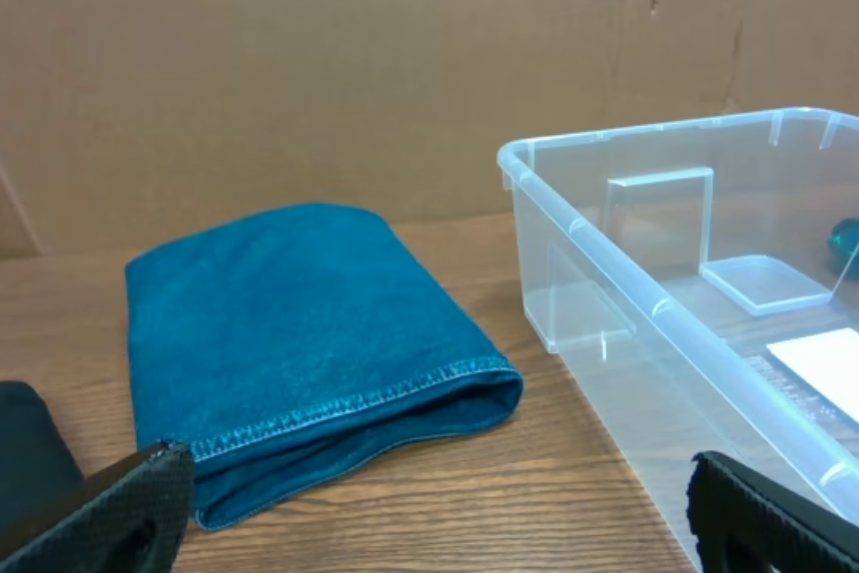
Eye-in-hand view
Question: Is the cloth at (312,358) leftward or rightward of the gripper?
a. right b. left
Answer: b

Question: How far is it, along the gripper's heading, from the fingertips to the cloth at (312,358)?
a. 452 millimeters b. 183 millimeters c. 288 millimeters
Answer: b

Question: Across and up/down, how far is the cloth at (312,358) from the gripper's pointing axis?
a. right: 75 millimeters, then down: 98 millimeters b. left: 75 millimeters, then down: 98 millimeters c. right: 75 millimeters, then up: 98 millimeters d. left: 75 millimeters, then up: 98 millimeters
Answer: b

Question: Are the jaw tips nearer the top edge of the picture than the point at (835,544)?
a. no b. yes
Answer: b

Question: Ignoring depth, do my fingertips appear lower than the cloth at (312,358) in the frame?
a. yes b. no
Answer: a

